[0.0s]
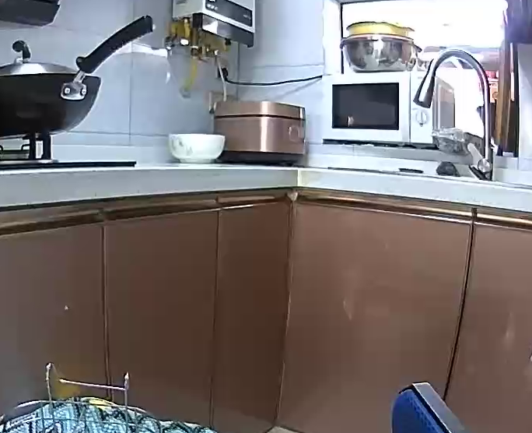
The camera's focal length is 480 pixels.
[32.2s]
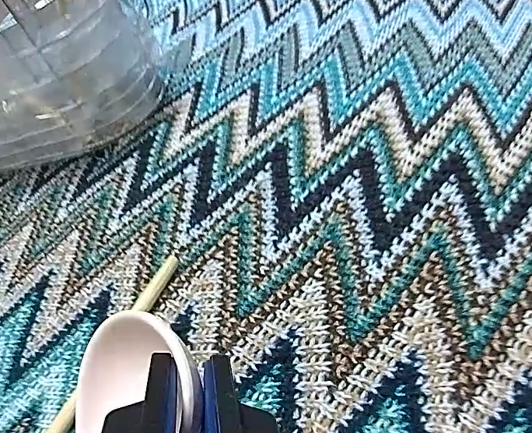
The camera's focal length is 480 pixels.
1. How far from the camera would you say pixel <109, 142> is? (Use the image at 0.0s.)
1.382 metres.
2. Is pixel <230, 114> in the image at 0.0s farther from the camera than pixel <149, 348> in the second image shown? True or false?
True.
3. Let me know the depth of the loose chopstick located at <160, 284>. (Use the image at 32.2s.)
0.171 metres.
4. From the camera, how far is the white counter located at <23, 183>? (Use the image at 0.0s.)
0.557 metres.
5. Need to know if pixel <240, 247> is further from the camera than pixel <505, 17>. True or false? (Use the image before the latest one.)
False.
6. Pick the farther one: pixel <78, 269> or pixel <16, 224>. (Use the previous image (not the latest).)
Pixel <78, 269>.
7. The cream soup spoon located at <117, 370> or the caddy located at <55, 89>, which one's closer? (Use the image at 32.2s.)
The cream soup spoon.
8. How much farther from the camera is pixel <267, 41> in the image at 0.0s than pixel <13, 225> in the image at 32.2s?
1.580 metres.
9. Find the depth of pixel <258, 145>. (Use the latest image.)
0.213 metres.
